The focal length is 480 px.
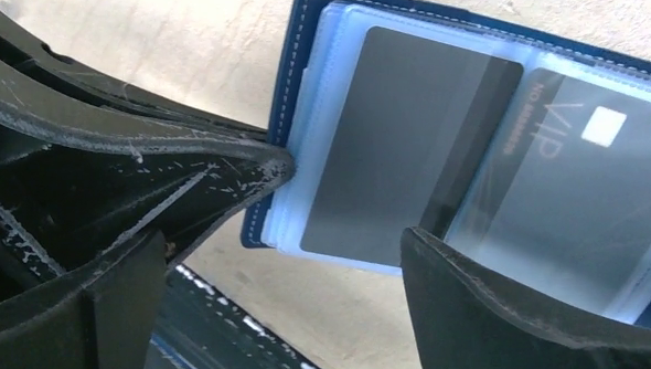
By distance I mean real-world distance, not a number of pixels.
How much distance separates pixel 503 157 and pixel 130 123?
120 millimetres

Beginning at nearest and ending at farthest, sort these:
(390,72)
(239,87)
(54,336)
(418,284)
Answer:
1. (54,336)
2. (418,284)
3. (390,72)
4. (239,87)

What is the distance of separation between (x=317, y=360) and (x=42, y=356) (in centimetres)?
18.9

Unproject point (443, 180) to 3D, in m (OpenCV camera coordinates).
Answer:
(0.041, -0.001, 0.174)

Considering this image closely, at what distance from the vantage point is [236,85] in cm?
21.9

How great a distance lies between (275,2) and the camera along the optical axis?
0.653 ft

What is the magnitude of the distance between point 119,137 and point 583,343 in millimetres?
102

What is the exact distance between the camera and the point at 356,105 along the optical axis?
0.520 ft

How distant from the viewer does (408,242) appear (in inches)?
5.63

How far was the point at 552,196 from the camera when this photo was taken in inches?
6.46

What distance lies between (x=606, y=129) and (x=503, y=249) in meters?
0.051

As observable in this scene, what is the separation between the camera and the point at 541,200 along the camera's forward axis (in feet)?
0.545

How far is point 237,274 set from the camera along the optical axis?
0.829 ft

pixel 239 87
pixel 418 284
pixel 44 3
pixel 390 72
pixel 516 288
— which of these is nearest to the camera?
pixel 516 288

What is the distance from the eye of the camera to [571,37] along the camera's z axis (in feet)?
0.520

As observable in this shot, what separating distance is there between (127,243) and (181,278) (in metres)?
0.155

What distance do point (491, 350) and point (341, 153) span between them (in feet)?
0.303

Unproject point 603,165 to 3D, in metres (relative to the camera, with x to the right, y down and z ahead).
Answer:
(0.086, -0.006, 0.156)

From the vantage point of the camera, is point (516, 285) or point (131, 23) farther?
point (131, 23)

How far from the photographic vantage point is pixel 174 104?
5.77 inches

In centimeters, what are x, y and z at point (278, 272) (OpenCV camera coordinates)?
(-2.4, 4.4, 24.0)

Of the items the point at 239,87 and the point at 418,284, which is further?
the point at 239,87

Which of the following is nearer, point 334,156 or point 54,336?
point 54,336
